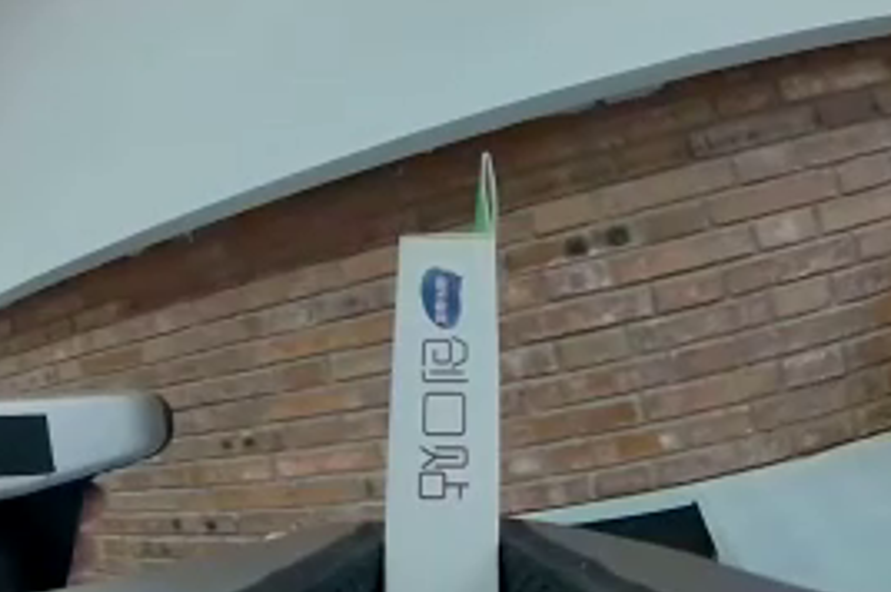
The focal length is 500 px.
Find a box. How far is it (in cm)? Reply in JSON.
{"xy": [437, 563], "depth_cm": 9.6}
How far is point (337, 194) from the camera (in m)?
0.920
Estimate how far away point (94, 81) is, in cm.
91.4
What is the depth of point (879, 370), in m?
0.695
